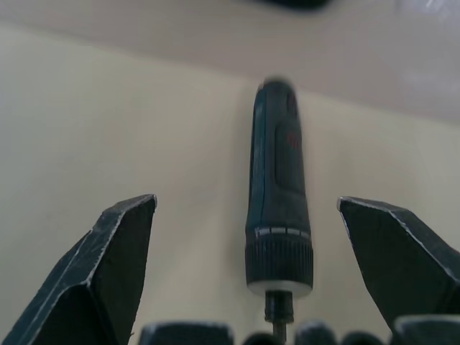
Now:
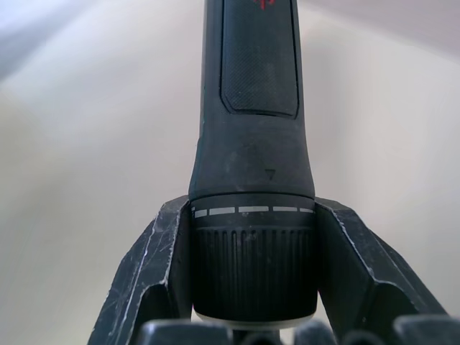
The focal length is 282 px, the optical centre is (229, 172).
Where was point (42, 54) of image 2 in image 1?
out of view
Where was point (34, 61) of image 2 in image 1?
out of view
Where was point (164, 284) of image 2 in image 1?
on the gripper
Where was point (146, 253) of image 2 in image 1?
on the gripper
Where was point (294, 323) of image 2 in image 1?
on the gripper
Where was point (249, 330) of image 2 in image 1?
on the gripper
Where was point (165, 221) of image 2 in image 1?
on the gripper
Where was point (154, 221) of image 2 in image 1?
on the gripper
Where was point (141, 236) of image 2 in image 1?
on the gripper
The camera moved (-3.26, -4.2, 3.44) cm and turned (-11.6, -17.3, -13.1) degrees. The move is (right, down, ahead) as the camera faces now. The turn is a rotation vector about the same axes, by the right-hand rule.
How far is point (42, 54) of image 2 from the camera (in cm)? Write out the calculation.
Same point in image 1: out of view, so can't triangulate
Depth by eye ≈ 25.0 cm
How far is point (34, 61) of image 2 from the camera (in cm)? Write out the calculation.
Same point in image 1: out of view, so can't triangulate
Depth by eye ≈ 24.8 cm
